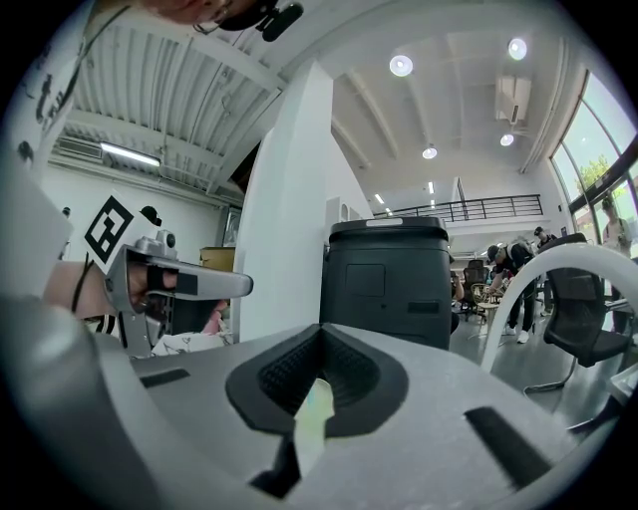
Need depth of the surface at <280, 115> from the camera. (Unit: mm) 667 millimeters
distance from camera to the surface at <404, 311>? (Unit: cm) 49.2 centimeters
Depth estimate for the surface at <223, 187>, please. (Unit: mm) 2648 millimeters
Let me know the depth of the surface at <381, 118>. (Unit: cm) 374.8 centimeters
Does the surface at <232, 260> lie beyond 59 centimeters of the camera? yes
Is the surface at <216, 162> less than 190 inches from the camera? yes
